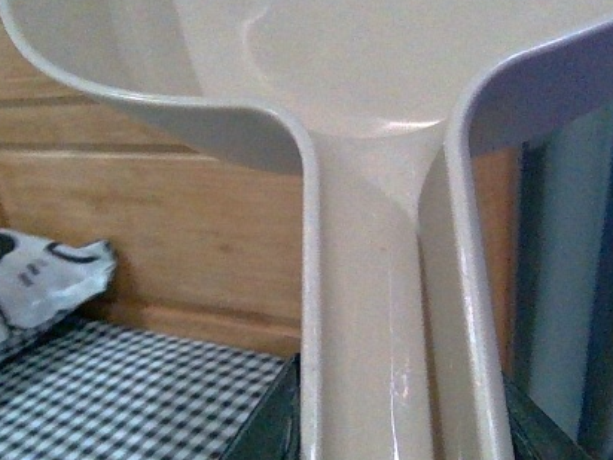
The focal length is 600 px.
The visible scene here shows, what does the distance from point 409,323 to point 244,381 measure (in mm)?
558

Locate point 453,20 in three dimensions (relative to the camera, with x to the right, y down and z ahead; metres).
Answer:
(0.046, -0.066, 0.187)

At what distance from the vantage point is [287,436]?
0.247ft

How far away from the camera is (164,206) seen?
2.418 feet

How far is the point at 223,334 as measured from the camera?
2.491ft

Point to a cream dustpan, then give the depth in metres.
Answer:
(368, 64), 0.193 metres

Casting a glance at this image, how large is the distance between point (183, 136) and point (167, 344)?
2.049 ft

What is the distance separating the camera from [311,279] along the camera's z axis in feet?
0.299

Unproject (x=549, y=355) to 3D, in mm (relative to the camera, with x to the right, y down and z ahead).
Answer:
(311, 160, 738)

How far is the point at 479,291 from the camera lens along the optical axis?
83 millimetres

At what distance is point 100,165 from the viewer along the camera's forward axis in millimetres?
750

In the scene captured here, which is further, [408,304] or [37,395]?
[37,395]

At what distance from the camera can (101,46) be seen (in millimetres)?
206

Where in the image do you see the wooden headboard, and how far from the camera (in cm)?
[159,212], 74.1 cm

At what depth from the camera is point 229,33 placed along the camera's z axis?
21.4 cm

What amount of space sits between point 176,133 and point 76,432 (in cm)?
53.0

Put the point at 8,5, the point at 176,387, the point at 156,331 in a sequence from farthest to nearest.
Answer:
the point at 156,331 > the point at 176,387 > the point at 8,5

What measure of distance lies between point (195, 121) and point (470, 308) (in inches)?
2.69

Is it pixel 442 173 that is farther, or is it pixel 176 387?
pixel 176 387
